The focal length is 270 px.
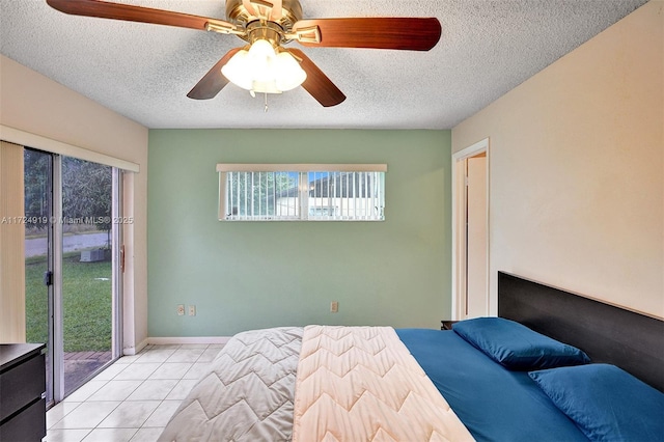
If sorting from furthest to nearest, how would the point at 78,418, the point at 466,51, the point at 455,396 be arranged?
the point at 78,418, the point at 466,51, the point at 455,396

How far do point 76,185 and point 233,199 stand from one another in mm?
1354

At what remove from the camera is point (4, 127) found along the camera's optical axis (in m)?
1.68

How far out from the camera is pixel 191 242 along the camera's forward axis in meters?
3.15

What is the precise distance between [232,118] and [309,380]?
2.55 m

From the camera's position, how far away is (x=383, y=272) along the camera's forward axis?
3176 millimetres

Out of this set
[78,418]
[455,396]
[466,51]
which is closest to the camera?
[455,396]

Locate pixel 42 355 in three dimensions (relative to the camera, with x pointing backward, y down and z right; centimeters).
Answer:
(-162, 80, -172)

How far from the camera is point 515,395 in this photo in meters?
1.28

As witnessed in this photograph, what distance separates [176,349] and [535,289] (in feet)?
11.3

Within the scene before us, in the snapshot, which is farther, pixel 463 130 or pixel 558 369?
pixel 463 130

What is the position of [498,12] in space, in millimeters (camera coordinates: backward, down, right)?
(-1362, -1042, 834)

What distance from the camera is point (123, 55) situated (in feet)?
5.66

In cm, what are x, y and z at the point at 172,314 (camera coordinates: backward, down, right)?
(-313, 108, -184)

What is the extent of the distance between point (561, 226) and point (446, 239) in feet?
4.74

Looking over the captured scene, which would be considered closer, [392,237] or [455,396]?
[455,396]

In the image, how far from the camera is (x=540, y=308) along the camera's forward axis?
72.3 inches

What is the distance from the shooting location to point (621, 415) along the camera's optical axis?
101cm

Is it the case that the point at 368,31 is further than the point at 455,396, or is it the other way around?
the point at 455,396

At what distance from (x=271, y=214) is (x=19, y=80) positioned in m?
2.13

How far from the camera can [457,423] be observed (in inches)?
42.9

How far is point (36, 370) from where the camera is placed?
1.56 meters

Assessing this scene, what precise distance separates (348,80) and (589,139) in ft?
5.06
